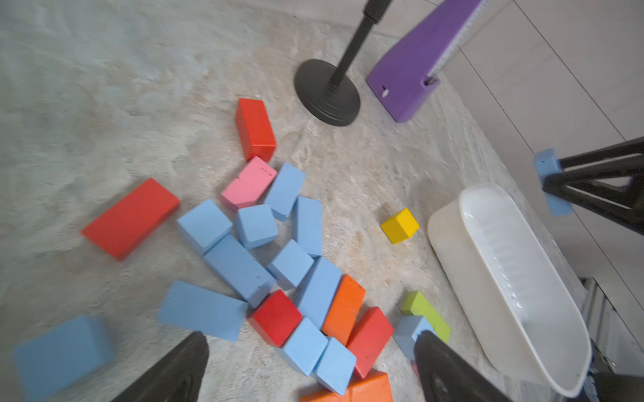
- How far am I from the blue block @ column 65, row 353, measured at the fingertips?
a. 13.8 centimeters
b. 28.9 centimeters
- a. 13.8 centimeters
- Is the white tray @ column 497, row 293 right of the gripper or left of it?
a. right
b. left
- a. right
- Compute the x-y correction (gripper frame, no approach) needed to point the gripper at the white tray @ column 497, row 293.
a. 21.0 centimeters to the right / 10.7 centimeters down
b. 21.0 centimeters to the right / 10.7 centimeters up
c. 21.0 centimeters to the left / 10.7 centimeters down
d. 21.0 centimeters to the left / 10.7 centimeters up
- a. 21.0 centimeters to the right / 10.7 centimeters down
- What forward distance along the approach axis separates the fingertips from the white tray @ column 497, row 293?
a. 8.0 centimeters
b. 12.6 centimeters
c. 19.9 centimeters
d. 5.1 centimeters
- b. 12.6 centimeters
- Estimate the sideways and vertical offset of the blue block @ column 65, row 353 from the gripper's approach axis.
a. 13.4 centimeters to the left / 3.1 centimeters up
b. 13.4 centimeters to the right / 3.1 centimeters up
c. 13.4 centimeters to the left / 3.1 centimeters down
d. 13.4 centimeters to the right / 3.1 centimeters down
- c. 13.4 centimeters to the left / 3.1 centimeters down
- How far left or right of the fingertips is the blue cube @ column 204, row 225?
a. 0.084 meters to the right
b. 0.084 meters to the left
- b. 0.084 meters to the left
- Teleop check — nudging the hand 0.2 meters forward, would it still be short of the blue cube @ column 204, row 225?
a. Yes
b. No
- b. No
